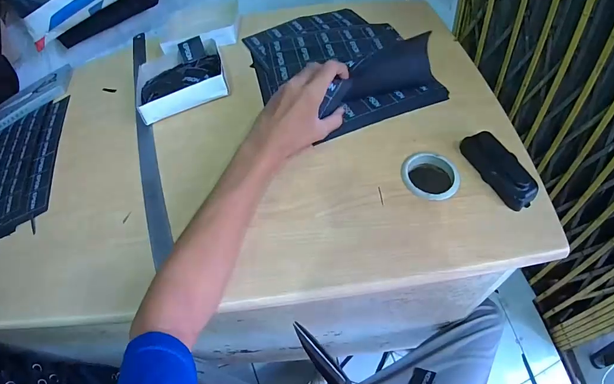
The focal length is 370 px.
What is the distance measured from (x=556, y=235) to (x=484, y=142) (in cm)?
14.2

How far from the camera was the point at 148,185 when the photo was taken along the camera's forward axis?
17.28 inches

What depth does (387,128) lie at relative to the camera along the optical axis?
0.451 m

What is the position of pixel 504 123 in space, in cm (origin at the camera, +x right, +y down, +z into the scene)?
(26.6, -10.2, 44.0)

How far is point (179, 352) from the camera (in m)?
0.268

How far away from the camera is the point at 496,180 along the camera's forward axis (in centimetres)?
38.1

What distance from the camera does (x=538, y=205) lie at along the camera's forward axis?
1.201 ft

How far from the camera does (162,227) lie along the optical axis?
401 mm

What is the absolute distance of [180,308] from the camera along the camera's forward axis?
0.302 meters

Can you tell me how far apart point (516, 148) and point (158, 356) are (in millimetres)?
454

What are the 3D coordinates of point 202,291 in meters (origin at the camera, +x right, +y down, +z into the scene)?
(-0.097, 0.090, 0.318)

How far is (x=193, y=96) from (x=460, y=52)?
16.63 inches

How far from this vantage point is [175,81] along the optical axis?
0.522 metres

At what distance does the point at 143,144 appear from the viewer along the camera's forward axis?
1.594 feet

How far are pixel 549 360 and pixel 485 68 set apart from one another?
0.938m

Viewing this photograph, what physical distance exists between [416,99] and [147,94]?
1.299ft

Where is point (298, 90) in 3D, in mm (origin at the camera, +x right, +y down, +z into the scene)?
(-9, -110, 386)
